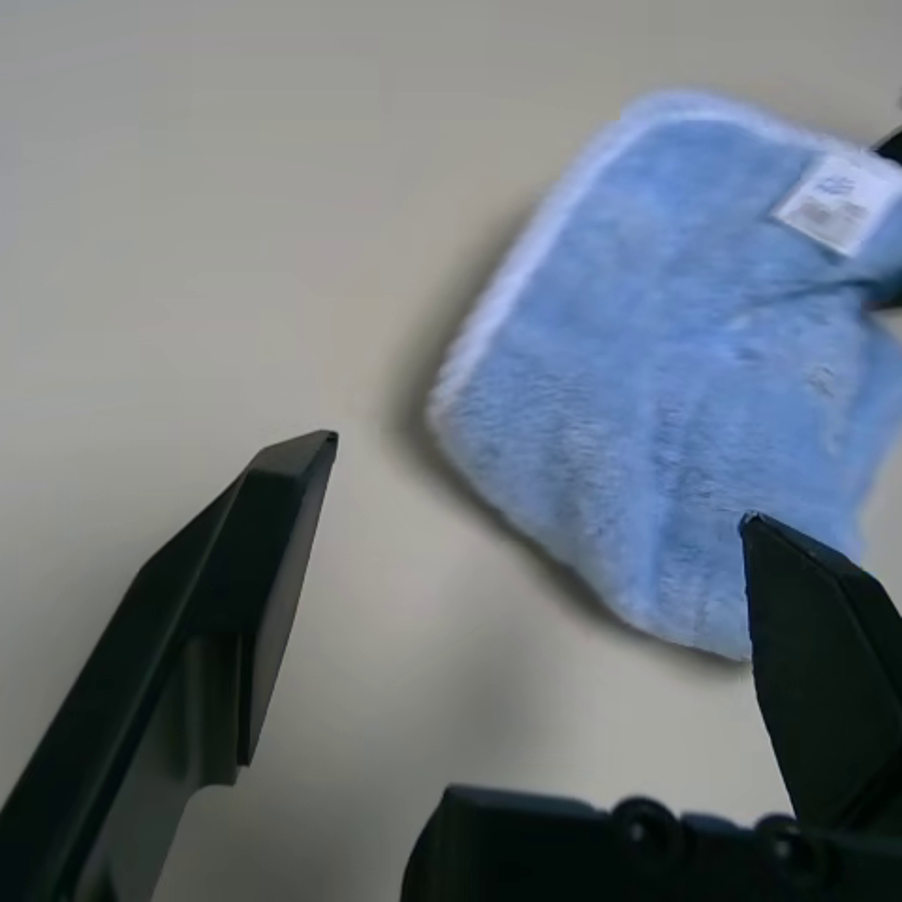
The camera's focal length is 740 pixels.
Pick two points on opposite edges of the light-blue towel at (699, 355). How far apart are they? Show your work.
Actual size ≈ 12.5 cm
Endpoints: (519, 244), (877, 465)
Apparent size = √((877 − 519)² + (465 − 244)²) = 421 px
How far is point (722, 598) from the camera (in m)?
0.188
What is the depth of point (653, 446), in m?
0.199
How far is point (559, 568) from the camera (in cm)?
20.0
